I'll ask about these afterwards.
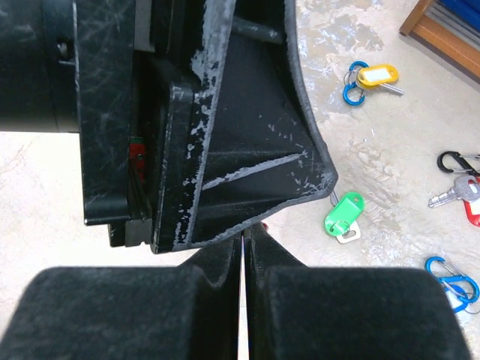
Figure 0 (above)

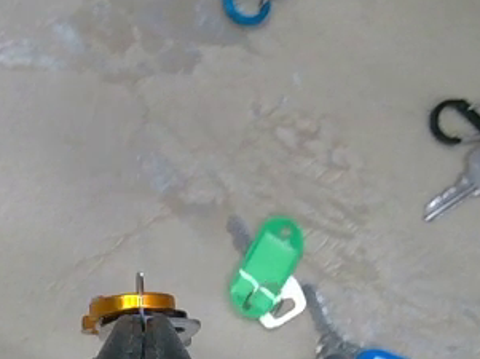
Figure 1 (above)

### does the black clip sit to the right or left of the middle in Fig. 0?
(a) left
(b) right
b

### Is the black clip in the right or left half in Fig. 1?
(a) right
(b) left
a

